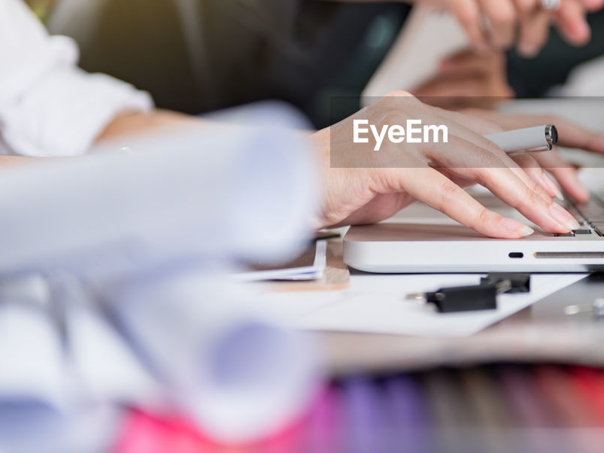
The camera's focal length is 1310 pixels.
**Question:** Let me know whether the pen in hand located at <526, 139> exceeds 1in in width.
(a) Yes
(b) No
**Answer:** (b)

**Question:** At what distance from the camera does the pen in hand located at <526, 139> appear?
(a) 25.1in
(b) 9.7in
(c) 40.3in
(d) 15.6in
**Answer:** (a)

